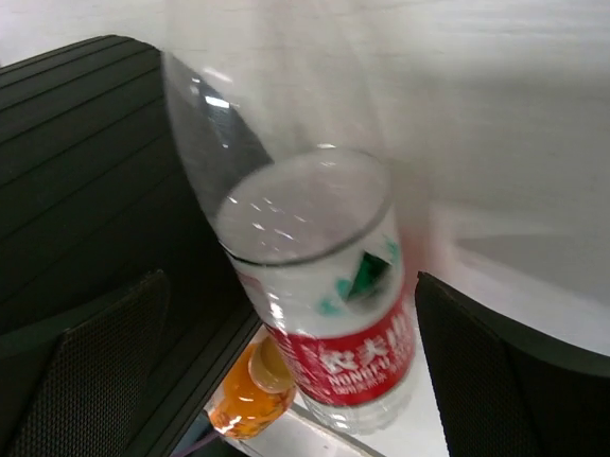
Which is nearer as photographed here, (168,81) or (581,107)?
(581,107)

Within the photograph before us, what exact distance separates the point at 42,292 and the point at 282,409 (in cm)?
25.4

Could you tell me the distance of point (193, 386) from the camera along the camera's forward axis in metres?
0.17

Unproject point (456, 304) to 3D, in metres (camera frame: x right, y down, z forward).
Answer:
(0.039, 0.020, 0.107)

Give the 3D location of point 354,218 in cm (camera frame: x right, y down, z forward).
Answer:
(1.5, -0.3, 12.6)

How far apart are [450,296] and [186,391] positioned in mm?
111

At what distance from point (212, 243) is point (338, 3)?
0.322ft

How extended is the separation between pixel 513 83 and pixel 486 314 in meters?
0.06

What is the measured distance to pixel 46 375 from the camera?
0.263 feet

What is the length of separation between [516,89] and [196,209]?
4.61 inches

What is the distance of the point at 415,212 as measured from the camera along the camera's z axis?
6.48 inches

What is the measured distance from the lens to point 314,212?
12.3 centimetres

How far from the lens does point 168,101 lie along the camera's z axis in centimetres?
17.6

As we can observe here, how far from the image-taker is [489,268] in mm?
161

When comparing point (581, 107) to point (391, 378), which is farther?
point (391, 378)

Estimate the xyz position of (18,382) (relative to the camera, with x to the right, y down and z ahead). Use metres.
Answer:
(-0.050, 0.027, 0.073)

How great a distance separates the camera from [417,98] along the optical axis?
132 millimetres

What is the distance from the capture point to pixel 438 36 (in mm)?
115

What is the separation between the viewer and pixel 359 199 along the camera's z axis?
127mm

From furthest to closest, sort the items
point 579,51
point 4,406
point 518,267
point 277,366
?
point 277,366 > point 518,267 > point 579,51 > point 4,406

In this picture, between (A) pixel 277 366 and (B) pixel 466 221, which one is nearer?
(B) pixel 466 221

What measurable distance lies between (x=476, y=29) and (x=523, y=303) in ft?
0.35

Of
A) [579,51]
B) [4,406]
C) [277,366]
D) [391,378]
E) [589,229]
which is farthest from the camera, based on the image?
[277,366]
